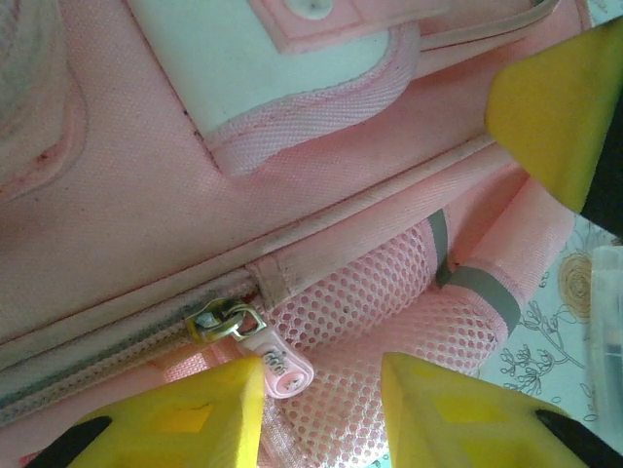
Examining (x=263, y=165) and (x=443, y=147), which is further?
(x=443, y=147)

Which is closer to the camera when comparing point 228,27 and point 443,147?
point 228,27

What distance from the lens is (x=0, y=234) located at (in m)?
0.072

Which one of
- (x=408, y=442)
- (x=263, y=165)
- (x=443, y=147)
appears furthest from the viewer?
(x=443, y=147)

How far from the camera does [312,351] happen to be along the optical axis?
10.5 cm

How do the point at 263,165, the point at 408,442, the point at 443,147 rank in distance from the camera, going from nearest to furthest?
the point at 408,442 → the point at 263,165 → the point at 443,147

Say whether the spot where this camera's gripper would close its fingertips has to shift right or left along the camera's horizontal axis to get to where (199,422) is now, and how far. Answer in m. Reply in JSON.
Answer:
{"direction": "left", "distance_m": 0.024}

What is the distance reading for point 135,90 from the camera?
8.3cm

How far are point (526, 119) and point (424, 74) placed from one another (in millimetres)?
37

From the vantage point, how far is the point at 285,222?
0.094m

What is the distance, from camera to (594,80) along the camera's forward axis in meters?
0.067

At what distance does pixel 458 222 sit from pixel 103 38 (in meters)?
0.115

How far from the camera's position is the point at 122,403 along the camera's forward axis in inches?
2.75

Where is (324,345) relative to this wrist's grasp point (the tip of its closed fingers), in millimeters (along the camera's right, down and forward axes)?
(1, -3, 12)

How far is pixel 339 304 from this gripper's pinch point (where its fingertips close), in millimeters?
19

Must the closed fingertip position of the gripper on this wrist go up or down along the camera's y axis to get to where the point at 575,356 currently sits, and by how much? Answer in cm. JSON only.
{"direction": "down", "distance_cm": 3.4}

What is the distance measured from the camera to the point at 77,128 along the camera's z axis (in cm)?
7.7

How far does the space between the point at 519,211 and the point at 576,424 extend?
9.1 cm

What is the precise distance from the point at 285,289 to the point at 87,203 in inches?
1.85

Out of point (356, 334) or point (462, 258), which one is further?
point (462, 258)

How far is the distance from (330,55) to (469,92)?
5.5cm

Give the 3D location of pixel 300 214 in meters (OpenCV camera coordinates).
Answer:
(-0.004, -0.005, 0.096)

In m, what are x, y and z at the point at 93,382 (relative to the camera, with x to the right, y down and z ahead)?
(-0.045, 0.030, 0.077)

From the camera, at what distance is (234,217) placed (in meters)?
0.090

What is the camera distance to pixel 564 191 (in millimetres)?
76

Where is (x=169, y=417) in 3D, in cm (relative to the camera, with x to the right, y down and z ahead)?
(-2.7, 3.5, 7.1)

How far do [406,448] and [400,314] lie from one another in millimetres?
50
